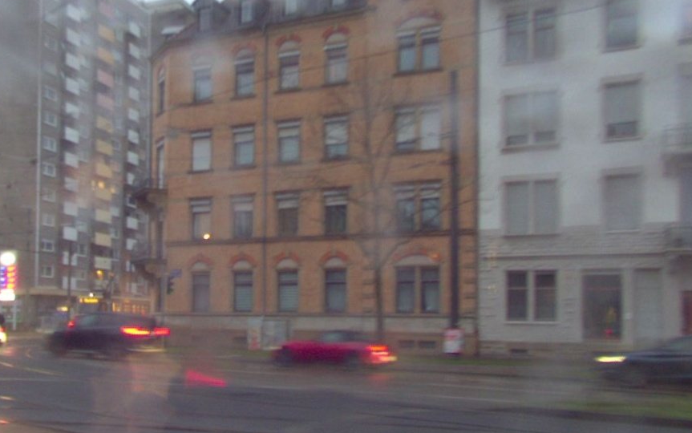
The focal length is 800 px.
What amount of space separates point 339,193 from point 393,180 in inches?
254

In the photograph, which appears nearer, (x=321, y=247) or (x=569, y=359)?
(x=569, y=359)

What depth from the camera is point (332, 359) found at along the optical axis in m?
24.6

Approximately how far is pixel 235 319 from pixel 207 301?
82.9 inches

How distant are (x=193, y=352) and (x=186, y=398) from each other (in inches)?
822

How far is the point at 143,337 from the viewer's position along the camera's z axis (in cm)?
2406

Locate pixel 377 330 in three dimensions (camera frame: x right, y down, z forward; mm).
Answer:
(1294, 4891, 35981)

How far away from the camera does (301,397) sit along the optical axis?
15.1 m

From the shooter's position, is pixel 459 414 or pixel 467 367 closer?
pixel 459 414

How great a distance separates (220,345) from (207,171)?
8.53m

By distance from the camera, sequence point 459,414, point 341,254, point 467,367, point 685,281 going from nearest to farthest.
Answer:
point 459,414 < point 467,367 < point 685,281 < point 341,254

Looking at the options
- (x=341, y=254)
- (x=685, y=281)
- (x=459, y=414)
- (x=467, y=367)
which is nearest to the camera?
(x=459, y=414)

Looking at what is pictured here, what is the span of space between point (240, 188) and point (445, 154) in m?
9.77

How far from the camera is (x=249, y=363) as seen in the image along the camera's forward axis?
2841 cm

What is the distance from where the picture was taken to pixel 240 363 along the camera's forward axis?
28646mm

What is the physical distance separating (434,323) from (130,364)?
15120mm

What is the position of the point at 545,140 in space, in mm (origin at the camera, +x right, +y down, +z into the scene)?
(9092, -3353, 40677)

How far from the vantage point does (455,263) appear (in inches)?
1393

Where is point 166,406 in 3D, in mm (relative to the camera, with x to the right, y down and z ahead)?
(-2887, 2986, 12550)

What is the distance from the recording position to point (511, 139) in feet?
117

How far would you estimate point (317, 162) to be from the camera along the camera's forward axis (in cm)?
3798

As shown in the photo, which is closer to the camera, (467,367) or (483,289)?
(467,367)

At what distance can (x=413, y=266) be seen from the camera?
3585cm
